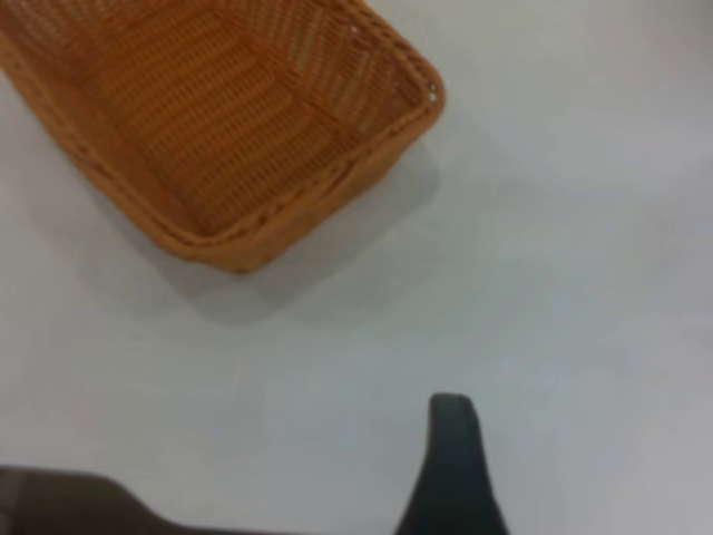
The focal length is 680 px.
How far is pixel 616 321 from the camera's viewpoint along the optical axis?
44.8 cm

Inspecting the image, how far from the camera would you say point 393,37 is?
43.3 cm

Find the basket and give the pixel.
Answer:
[301, 224]

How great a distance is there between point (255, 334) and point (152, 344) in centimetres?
6.5

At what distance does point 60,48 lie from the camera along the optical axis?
0.511 meters

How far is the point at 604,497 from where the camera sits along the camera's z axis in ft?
1.317

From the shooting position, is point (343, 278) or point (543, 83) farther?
point (543, 83)

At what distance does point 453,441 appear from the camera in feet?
0.345

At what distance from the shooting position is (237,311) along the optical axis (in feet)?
1.458

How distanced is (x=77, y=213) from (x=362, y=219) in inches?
7.75

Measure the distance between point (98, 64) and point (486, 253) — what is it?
32.3 cm

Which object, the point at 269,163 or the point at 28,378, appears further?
the point at 269,163

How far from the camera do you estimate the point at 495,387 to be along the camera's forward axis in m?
0.428

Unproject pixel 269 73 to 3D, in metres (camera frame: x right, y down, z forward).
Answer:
(-0.062, -0.153, 0.518)

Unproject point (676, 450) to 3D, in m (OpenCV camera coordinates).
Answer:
(0.198, 0.108, 0.414)

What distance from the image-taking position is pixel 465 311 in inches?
17.65

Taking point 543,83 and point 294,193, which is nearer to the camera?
point 294,193

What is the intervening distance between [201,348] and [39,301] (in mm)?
111
